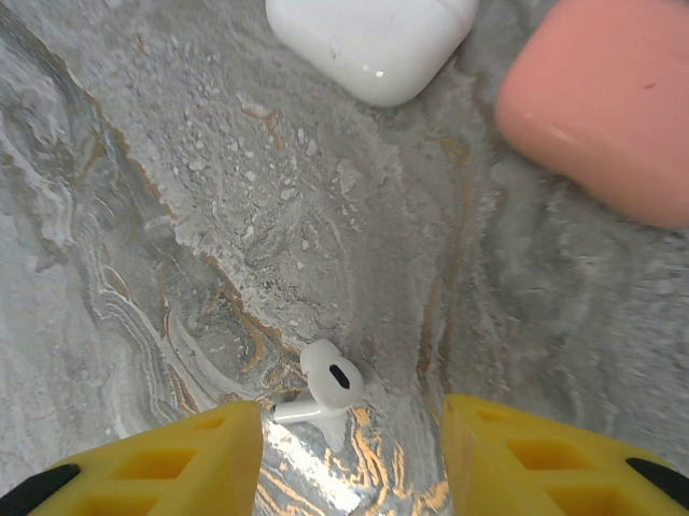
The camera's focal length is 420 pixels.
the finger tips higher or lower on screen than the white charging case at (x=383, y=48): lower
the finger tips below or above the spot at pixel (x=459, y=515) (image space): above
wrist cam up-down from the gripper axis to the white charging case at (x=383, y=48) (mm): 74 up
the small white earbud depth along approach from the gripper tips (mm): 23
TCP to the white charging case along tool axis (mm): 59
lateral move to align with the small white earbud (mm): 5 to the left
